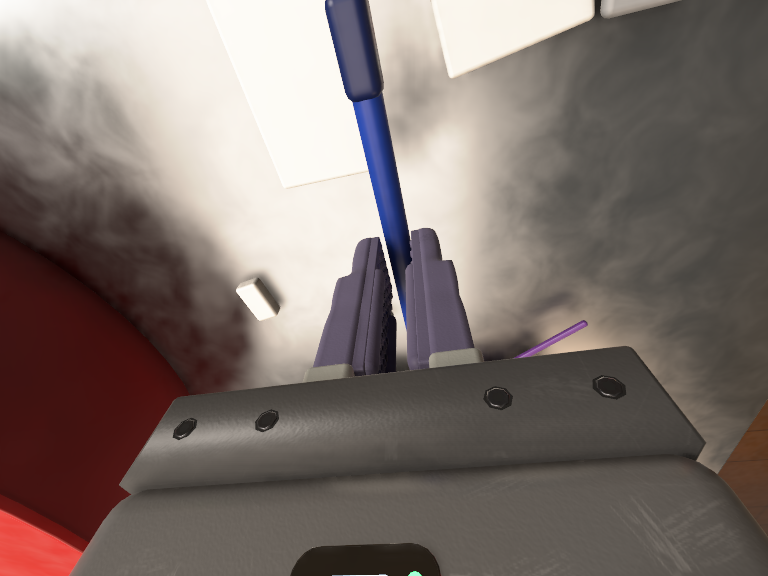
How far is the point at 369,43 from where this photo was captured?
10.5 cm

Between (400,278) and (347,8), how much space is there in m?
0.097

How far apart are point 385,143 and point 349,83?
0.022 m

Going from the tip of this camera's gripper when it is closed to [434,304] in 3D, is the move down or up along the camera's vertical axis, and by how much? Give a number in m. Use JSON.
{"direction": "down", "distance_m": 0.017}

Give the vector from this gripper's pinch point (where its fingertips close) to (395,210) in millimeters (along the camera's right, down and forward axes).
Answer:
(-3, -19, -16)

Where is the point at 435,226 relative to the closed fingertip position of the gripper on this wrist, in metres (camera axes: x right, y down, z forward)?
(0.047, -0.052, 0.204)

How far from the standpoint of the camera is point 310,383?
0.233 feet

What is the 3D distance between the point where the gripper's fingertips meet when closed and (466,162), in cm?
20.9

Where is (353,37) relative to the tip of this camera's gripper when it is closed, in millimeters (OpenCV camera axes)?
(-17, -64, -49)

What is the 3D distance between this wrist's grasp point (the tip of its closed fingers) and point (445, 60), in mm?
209

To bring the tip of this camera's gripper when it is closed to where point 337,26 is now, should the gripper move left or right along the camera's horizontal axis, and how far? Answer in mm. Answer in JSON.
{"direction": "left", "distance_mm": 22}

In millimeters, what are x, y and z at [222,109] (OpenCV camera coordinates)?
(-143, -158, 302)

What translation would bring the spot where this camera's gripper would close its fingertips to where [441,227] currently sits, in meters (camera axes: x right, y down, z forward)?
(0.053, -0.051, 0.205)

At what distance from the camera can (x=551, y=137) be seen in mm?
303

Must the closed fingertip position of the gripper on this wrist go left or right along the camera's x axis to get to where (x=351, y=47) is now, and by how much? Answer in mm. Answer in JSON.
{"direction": "left", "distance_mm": 18}

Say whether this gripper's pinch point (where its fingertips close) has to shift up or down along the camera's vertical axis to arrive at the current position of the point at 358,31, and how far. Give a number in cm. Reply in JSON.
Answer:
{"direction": "up", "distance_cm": 6.5}

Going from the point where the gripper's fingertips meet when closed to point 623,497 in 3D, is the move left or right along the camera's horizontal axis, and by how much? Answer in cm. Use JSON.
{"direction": "right", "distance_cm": 2.3}

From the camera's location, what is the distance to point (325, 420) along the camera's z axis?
2.46 inches

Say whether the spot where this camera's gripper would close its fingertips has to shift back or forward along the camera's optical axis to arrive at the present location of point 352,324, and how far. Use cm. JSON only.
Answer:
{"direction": "back", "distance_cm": 5.4}
